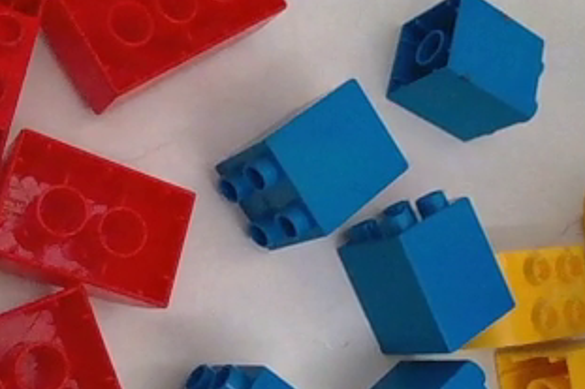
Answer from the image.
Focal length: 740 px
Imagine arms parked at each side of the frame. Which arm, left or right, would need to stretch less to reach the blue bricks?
Right.
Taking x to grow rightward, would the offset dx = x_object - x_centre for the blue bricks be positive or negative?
Positive.
